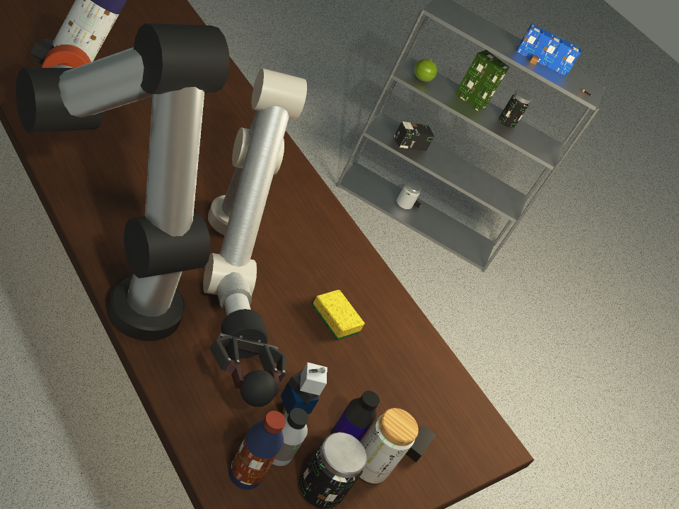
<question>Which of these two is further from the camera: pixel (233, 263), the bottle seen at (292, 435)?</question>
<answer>Pixel (233, 263).</answer>
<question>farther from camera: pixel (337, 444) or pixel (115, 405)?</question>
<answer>Pixel (115, 405) sits farther back.</answer>
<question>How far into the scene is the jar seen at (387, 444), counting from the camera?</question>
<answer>Looks like 125 cm.</answer>
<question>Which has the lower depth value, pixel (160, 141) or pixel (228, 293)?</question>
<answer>Should be pixel (160, 141).</answer>
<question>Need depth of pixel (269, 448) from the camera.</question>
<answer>About 116 cm.</answer>
